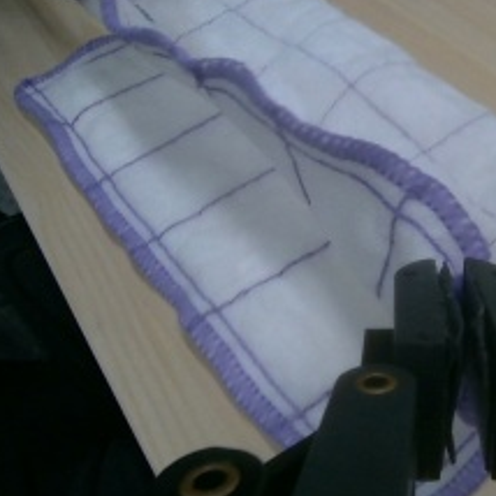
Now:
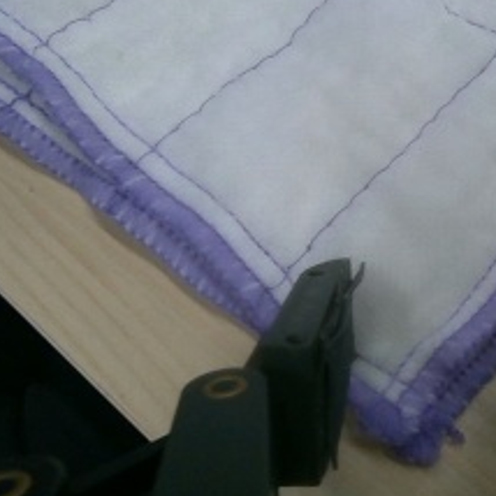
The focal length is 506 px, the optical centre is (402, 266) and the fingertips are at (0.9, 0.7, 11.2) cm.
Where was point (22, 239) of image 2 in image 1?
[129, 340]
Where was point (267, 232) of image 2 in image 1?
[285, 381]
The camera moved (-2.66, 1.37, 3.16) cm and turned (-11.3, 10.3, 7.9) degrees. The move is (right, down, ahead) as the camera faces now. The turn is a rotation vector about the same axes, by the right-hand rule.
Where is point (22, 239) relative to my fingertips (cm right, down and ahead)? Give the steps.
Same point in image 1: (129, 340)
Lens distortion: small
Without the rotation = (129, 340) rotated by (11.3, -10.3, -7.9) degrees = (12, 290)
Parallax in y = 290 - 239 = 51 px
Pixels from centre = 290 - 266 = 24 px
Depth = (focal length * move down - pixels from centre * move ahead) / parallax = (506 * 1.37 - 24 * 3.16) / 51 = (693.22 - 75.84) / 51 = 617.38 / 51 = 12.1 cm
Right of the camera = (x - centre x) * depth / focal length = (22 - 402) * 12.1 / 506 = -9.1 cm
Down from the camera = (y - centre y) * depth / focal length = (239 - 266) * 12.1 / 506 = -0.6 cm
Offset = (right, down, depth) - fingertips = (-9.1, -0.6, 12.1) - (0.9, 0.7, 11.2) = (-10.0, -1.3, 0.9) cm
Would closing now pinch that exact spot? no
